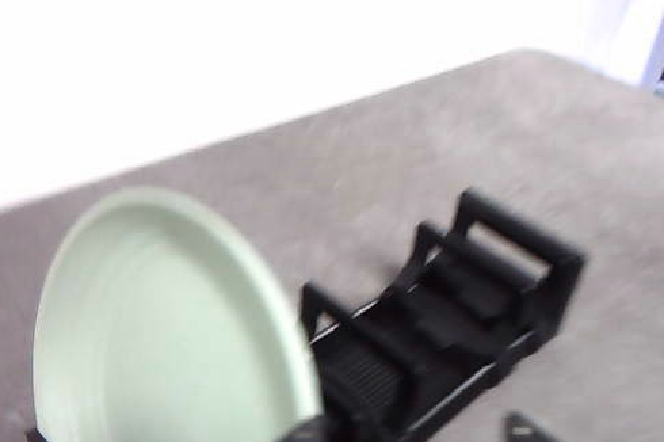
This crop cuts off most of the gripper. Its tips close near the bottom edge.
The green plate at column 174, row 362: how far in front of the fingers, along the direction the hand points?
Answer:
15.8cm
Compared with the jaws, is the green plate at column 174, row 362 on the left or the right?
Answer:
left
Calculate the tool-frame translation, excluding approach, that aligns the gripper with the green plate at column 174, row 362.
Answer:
left by 11.7cm, then down by 5.7cm
